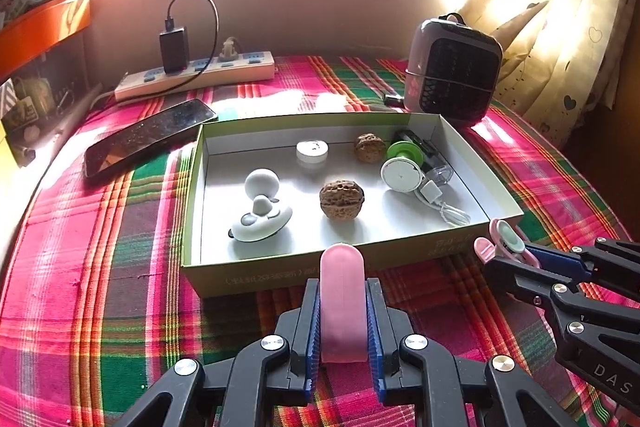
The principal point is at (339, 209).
(1) Report x, y, z in cm for the phone, relative to the camera, with axes x right, y down, z forward.
Solution: (-21.1, -7.6, 23.7)
